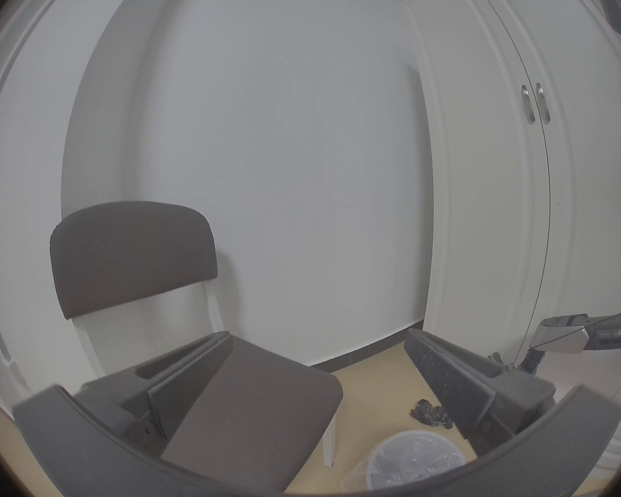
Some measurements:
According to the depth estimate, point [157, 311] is 21.0 inches from the camera.
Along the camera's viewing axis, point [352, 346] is 33.9 inches out.
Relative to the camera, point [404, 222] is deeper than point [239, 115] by 12.3 inches.
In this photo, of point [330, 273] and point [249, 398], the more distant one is point [330, 273].
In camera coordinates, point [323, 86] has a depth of 23.6 inches.
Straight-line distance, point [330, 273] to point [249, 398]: 20.9 inches.
